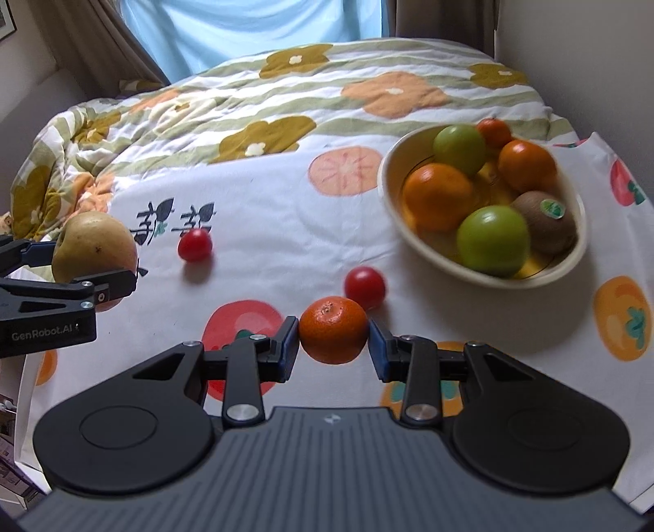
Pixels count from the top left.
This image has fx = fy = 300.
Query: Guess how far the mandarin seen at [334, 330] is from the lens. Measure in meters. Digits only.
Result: 0.123
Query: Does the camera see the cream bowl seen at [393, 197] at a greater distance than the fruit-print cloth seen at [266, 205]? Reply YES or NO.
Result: NO.
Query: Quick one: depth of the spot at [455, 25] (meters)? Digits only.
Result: 1.046
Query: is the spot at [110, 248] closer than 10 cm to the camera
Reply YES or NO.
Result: NO.
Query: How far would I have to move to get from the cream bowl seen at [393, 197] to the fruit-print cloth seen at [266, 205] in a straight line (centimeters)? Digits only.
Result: 13.0
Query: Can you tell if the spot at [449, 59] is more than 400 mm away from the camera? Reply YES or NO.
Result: YES.
